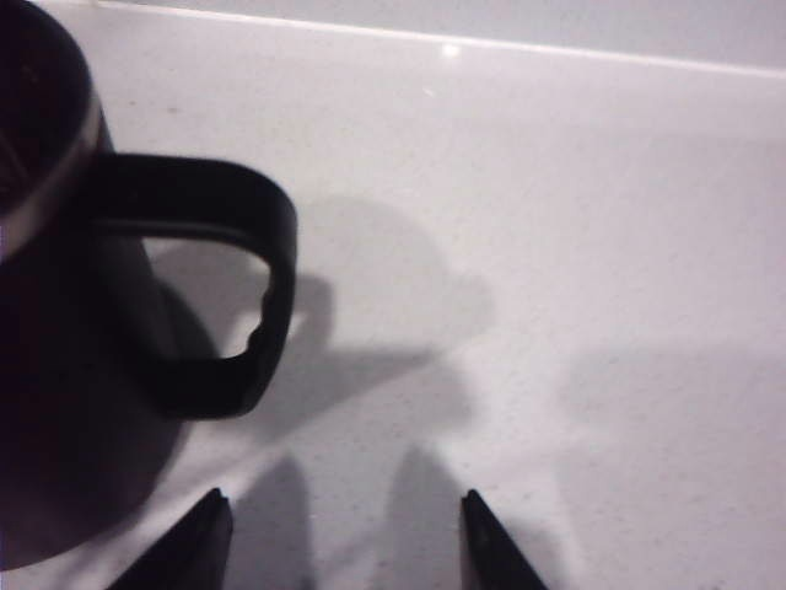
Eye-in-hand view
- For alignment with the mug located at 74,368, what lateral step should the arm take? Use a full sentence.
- The off-center distance of the mug located at 74,368 from the gripper centerline is 2.0 inches to the left.
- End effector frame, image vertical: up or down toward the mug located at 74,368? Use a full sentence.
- Aiming the end effector at the mug located at 74,368 requires, in the camera image, a move up.
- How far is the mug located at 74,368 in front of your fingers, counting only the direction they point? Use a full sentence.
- The approach depth from the fingertips to the mug located at 74,368 is about 0.6 inches.
